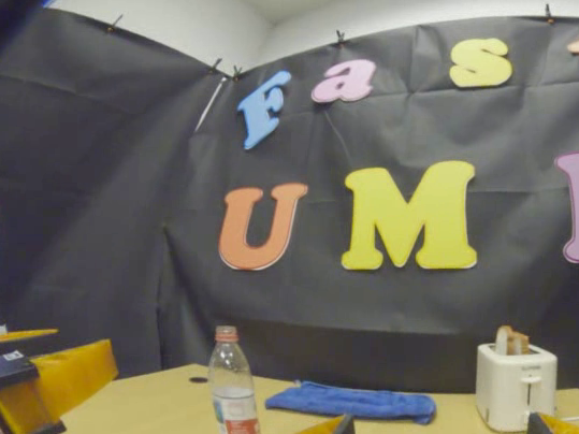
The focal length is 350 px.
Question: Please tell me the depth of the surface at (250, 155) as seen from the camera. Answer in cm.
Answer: 127.6 centimetres

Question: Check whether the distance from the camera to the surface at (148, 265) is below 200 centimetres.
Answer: yep

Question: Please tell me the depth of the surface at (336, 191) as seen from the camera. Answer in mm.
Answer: 992 millimetres

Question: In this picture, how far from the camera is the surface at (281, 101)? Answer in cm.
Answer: 131.9 centimetres

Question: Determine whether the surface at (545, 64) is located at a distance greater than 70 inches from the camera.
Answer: nope

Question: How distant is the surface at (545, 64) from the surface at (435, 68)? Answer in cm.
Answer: 36.0 centimetres

